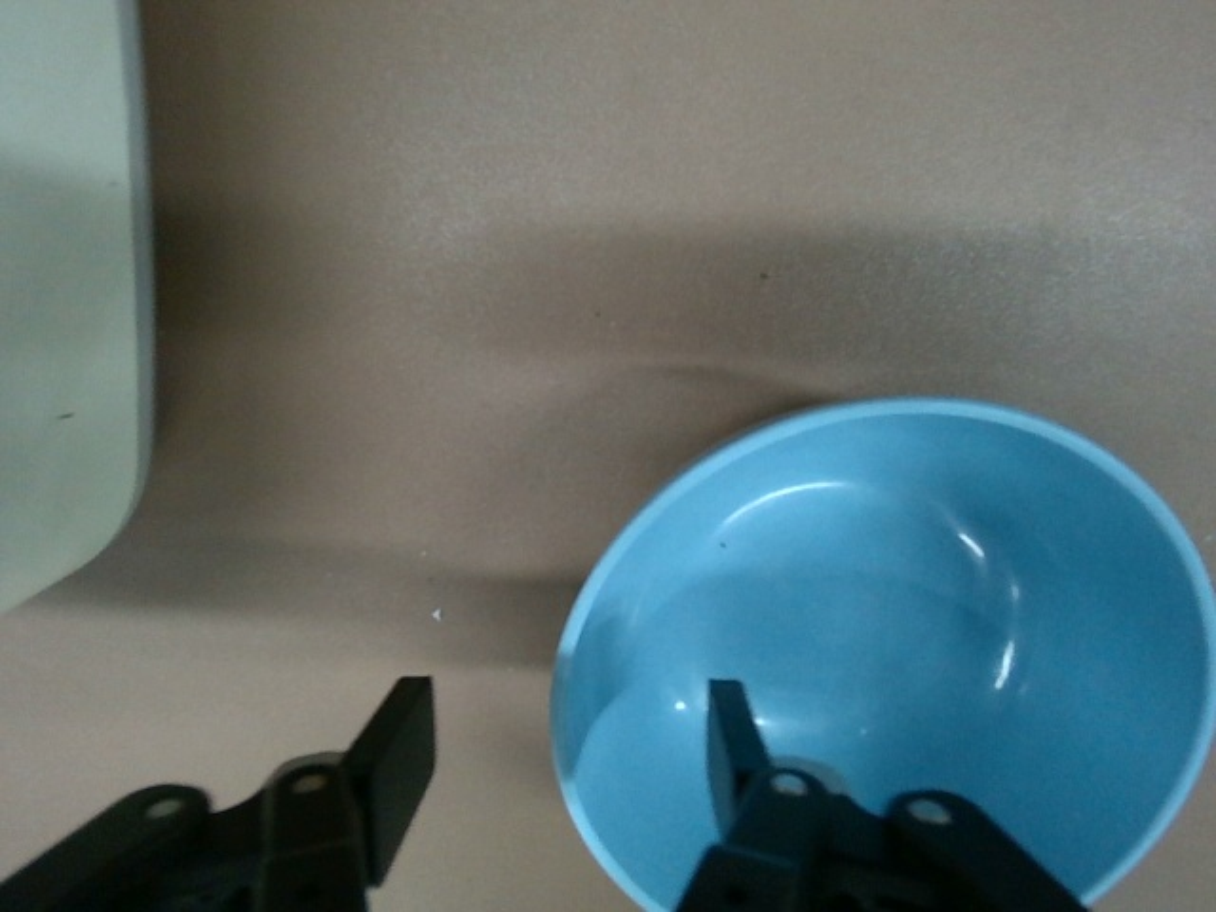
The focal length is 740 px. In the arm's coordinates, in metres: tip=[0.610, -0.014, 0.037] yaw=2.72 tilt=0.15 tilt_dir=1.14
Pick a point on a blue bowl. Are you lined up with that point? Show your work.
Blue bowl: pixel (952, 599)
Where the gripper would land: (567, 742)
Offset right in the image ≈ 0.100 m
Offset up in the image ≈ 0.017 m
Image right, in the arm's axes = (cos(yaw), sin(yaw)) = (cos(2.72), sin(2.72)) = (-0.912, 0.409)
Image up, in the arm's axes = (-sin(yaw), cos(yaw)) = (-0.409, -0.912)
Move = offset right × image right + offset up × image up = 0.100 × (-0.912, 0.409) + 0.017 × (-0.409, -0.912) = (-0.098, 0.025) m
Goal = tip + move = (0.610, -0.014) + (-0.098, 0.025) = (0.512, 0.011) m
Distance to move = √((-0.098)² + 0.025²) = 0.101 m
Lined up (within 0.02 m)? 0.101 ≥ 0.02, so no
